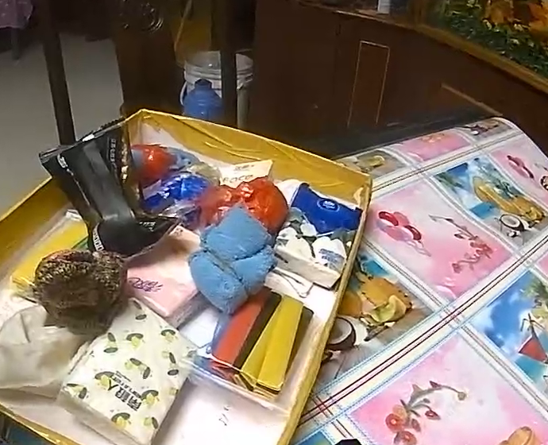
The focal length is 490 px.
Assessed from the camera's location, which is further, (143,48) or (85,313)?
(143,48)

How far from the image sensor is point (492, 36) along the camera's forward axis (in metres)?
1.329

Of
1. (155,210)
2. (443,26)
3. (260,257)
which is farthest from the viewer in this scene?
(443,26)

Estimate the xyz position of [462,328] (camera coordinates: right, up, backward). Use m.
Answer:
(0.153, -0.077, -0.363)

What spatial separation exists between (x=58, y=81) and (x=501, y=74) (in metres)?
1.200

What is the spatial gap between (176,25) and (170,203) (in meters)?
2.115

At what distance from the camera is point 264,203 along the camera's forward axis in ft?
1.144

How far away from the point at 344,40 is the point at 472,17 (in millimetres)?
441

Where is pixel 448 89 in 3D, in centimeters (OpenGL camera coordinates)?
(57.5, 44.2, -148.0)

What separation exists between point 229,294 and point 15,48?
12.300 ft

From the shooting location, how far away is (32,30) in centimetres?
349.2

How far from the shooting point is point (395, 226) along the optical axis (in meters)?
0.457

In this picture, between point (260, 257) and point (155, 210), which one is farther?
point (155, 210)

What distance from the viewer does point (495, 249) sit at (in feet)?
1.506

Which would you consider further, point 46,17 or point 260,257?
point 46,17

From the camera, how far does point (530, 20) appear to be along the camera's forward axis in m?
1.223

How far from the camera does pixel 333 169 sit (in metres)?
0.443

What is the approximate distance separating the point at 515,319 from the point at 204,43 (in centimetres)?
213.1

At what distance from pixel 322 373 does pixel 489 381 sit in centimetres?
13.2

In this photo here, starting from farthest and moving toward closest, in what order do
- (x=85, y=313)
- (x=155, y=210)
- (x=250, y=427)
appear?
1. (x=155, y=210)
2. (x=250, y=427)
3. (x=85, y=313)

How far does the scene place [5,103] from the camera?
2.475m

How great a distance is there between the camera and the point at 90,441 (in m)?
0.234

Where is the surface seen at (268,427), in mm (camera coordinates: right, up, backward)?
(-1, -118, -265)
